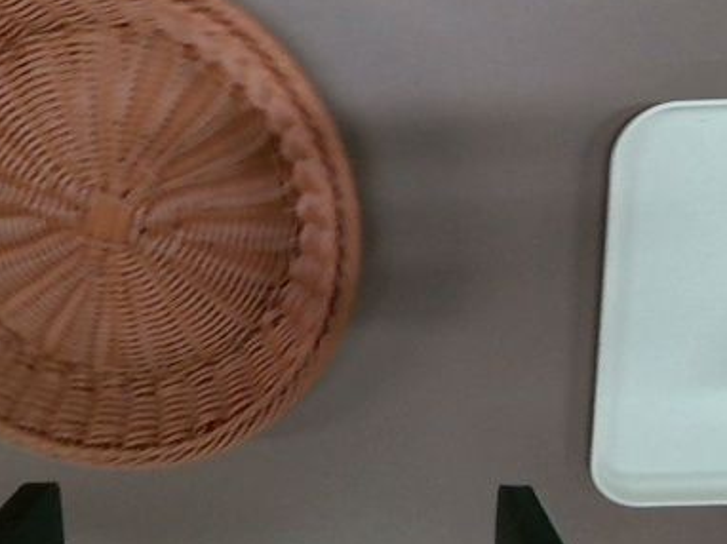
Which direction and how far sideways to align the fingertips with the basket at (88, 200)? Answer in millimetres. Format: JSON Positive means right.
Answer: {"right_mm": -134}
How far does the arm still need to advance before the fingertips are even with the basket at (88, 200)? Answer in millimetres. Format: JSON
Answer: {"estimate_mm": 282}
Please report the up or down distance, in the wrist camera image, between the gripper's pointing line and the basket at (88, 200). Answer in millimetres. Format: JSON Use signs: + is down.
Answer: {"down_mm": -41}
